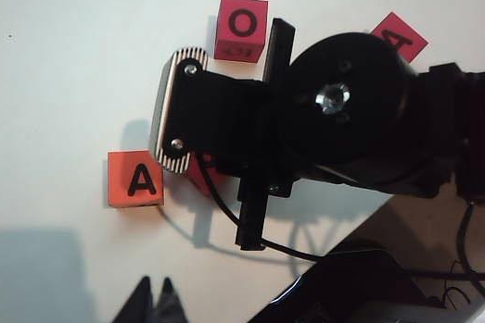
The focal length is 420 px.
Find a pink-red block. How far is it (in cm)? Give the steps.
Pixel: (393, 30)
Opposite edges: (381, 22), (418, 53)
Size in pixels = sqrt((418 - 381)**2 + (53 - 22)**2) = 48 px
Physical size ~ 4.9 cm
Depth = focal length * physical size / size in pixels = 420 * 4.9 / 48 = 42.9 cm
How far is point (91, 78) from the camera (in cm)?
47.6
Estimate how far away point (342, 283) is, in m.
1.044
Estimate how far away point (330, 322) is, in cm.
101.3
